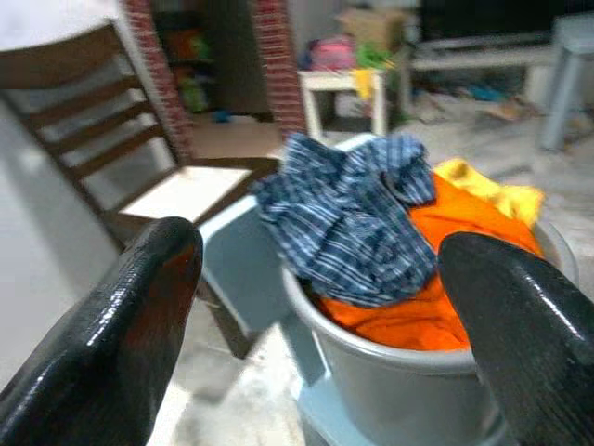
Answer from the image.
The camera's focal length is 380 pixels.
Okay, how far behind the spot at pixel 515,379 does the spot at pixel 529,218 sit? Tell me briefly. By about 0.419m.
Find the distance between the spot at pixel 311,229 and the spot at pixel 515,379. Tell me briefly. My estimate is 0.395m.
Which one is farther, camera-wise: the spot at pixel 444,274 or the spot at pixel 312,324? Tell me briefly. The more distant is the spot at pixel 312,324.
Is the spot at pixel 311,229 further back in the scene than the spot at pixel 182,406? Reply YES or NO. NO
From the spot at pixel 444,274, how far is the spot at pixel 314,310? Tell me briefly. Somewhere around 0.334m.
